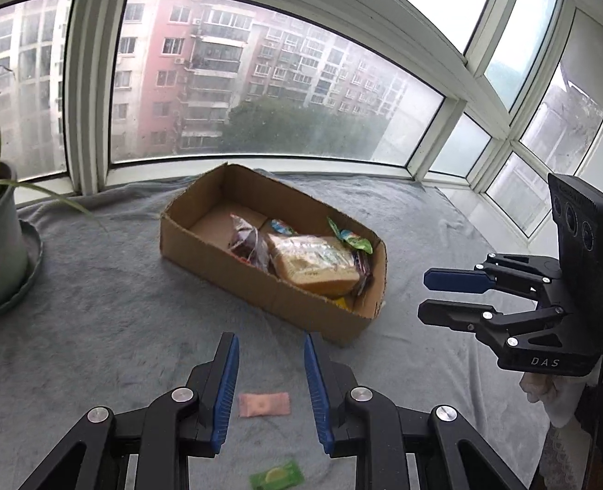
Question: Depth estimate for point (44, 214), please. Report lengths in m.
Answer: ~0.264 m.

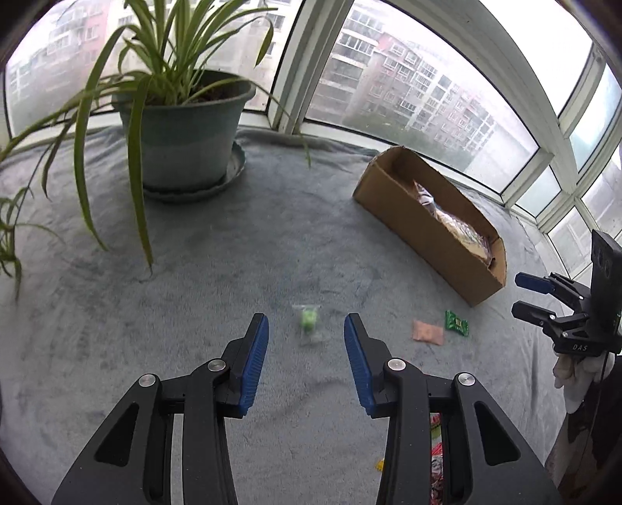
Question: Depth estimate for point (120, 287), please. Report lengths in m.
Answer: ~0.159 m.

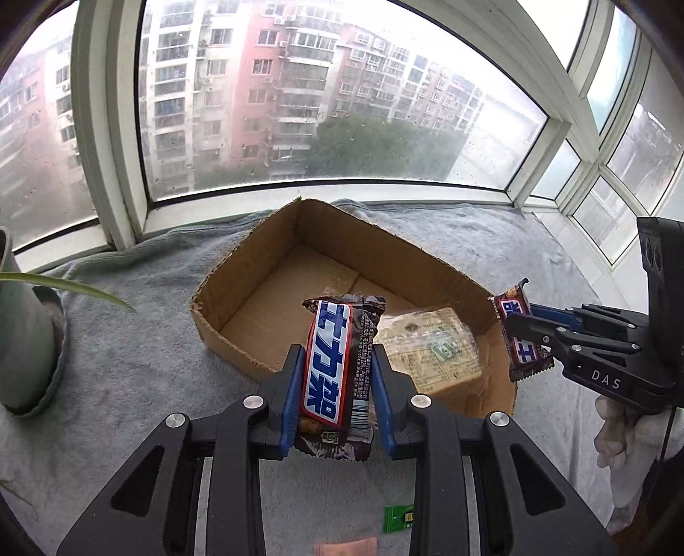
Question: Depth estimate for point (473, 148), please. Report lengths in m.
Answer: ~0.435 m.

